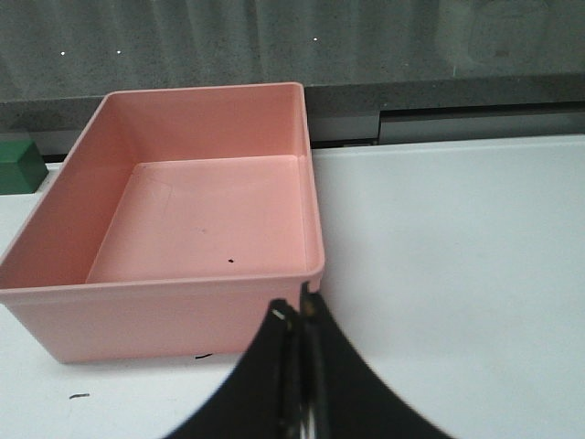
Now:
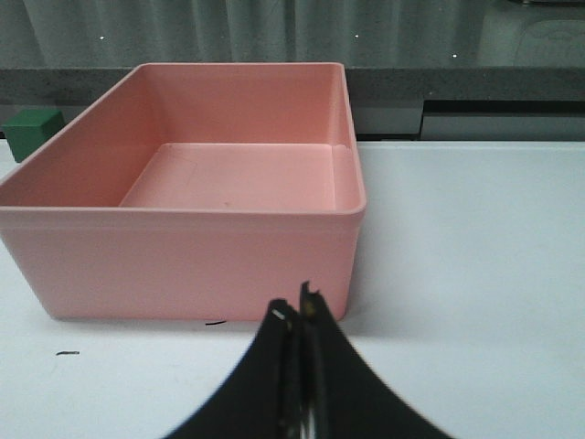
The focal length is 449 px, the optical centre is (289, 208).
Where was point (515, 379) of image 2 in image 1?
[452, 387]
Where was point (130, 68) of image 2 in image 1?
[98, 96]
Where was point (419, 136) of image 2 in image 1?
[377, 140]
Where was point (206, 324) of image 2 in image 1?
[196, 357]
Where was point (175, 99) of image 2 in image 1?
[145, 123]
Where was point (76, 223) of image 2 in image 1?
[76, 297]
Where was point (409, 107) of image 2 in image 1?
[366, 115]
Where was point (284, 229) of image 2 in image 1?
[257, 288]
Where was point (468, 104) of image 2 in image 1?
[421, 110]
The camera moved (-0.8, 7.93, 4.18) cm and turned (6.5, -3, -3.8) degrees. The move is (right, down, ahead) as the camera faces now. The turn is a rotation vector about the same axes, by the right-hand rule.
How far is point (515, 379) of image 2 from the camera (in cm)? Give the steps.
Match in image 1: (452, 387)
Lens distortion: small
With the camera's turn undone = (452, 387) rotated by (-6.5, 3, 3.8) degrees = (474, 466)
Disparity in y = 466 − 379 = 87 px
Pixels from centre = 466 − 208 = 258 px
Depth = (focal length × move down − pixels from centre × move ahead) / disparity = (449 × 7.93 − 258 × 4.18) / 87 = (3560.57 − 1078.44) / 87 = 2482.13 / 87 = 28.5 cm
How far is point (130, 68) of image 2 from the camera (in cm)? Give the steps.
Match in image 1: (98, 96)
Lens distortion: small
With the camera's turn undone = (98, 96) rotated by (-6.5, 3, 3.8) degrees = (135, 139)
Disparity in y = 139 − 68 = 71 px
Pixels from centre = 139 − 208 = -69 px
Depth = (focal length × move down − pixels from centre × move ahead) / disparity = (449 × 7.93 − (-69) × 4.18) / 71 = (3560.57 − (-288.42)) / 71 = 3848.99 / 71 = 54.2 cm
